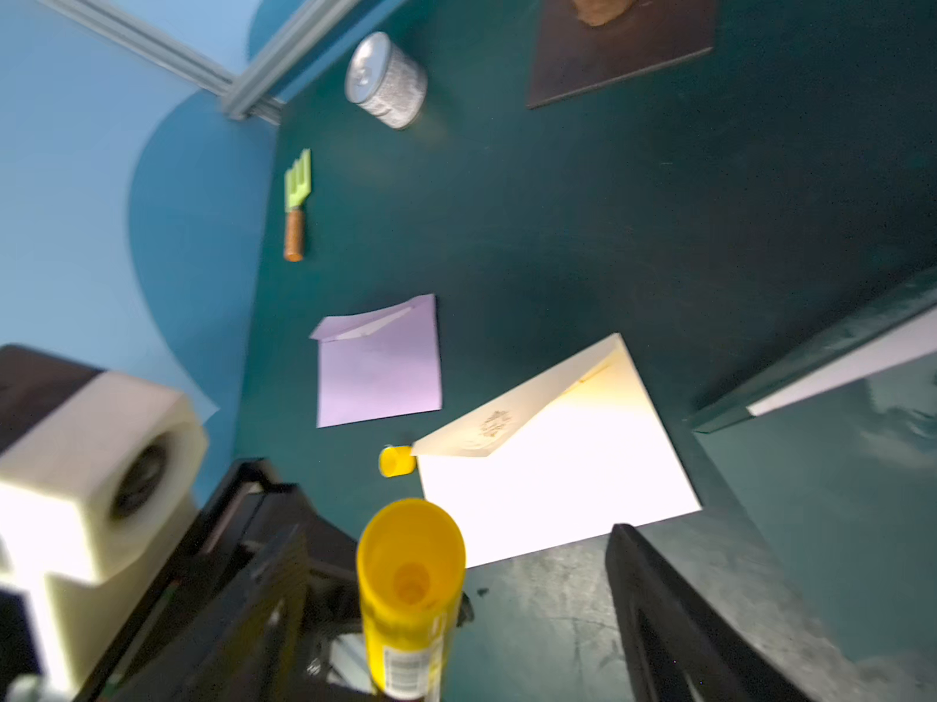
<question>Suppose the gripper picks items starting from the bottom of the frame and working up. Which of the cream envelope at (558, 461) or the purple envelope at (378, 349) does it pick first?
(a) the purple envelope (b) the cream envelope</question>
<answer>(b) the cream envelope</answer>
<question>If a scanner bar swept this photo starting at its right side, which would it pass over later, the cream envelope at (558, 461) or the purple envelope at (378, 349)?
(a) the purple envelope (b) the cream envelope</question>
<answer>(a) the purple envelope</answer>
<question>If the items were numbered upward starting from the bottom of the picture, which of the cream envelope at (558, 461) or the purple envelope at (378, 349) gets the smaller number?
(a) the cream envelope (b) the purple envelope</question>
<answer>(a) the cream envelope</answer>
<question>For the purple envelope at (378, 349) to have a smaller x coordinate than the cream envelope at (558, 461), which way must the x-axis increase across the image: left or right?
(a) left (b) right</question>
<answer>(b) right</answer>
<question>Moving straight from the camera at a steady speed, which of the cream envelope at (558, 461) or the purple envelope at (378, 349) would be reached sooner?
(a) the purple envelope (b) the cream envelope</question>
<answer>(b) the cream envelope</answer>
